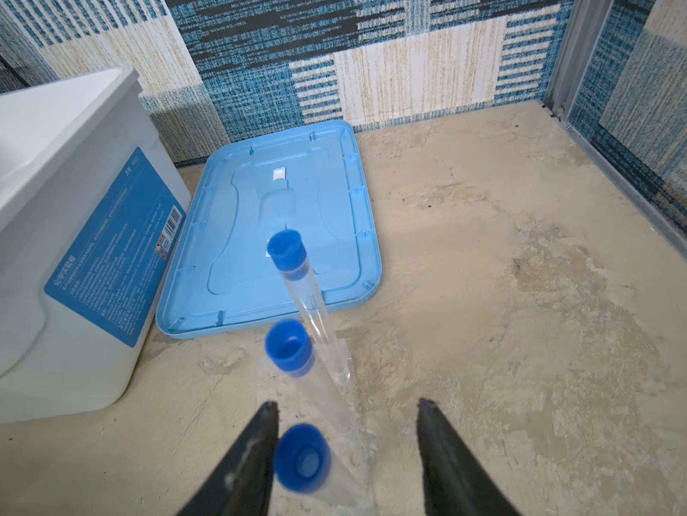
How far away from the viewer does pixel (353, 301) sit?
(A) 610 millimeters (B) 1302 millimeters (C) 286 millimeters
C
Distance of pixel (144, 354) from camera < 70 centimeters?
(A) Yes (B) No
A
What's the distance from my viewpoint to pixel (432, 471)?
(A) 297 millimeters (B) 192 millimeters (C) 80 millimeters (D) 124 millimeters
C
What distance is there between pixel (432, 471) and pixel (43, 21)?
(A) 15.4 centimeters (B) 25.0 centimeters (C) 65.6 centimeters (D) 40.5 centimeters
C
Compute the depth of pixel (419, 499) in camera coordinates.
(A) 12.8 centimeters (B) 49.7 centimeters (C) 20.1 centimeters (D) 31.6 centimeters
C
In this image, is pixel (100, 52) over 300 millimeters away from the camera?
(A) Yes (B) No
A
